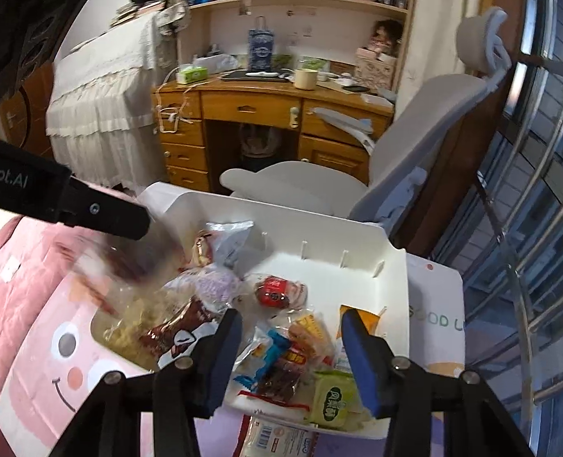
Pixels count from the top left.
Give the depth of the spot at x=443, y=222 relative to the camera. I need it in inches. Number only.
26.6
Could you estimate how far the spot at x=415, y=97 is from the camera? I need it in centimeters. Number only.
61.4
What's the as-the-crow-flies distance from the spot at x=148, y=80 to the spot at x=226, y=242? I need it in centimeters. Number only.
135.2
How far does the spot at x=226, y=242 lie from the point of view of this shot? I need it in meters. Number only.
0.328
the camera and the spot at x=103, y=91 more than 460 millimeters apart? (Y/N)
Y
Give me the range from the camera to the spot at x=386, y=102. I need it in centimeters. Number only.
86.6
